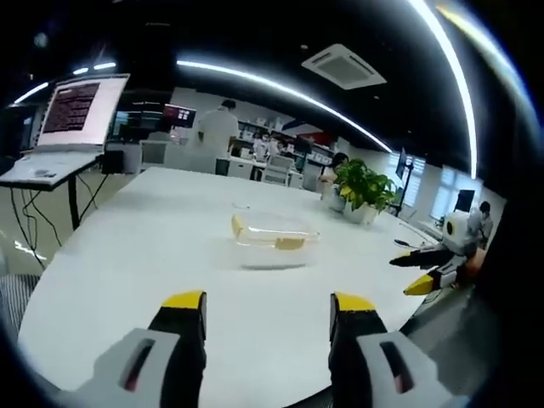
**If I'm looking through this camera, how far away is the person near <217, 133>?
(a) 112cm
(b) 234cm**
b

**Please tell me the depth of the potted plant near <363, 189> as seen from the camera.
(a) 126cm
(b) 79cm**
b

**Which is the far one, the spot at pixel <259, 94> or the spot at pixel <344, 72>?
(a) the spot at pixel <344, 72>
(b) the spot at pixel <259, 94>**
b

